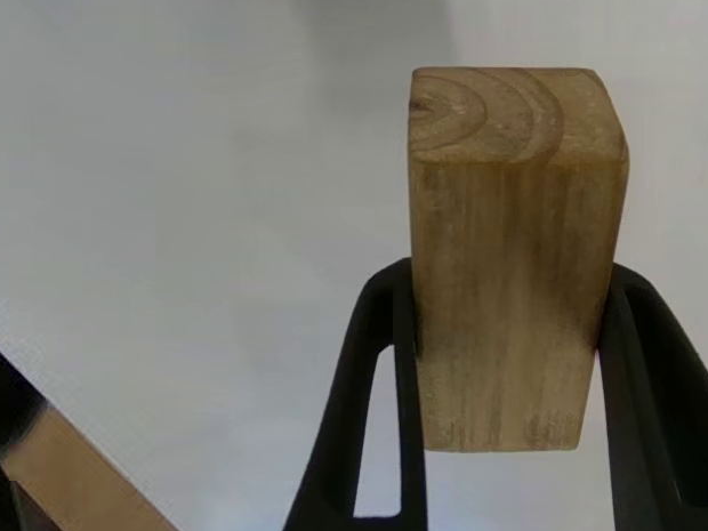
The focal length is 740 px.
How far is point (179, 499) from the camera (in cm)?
33.1
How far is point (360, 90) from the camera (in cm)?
18.7
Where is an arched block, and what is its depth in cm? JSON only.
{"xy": [509, 249], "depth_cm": 10.0}
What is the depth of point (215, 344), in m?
0.26
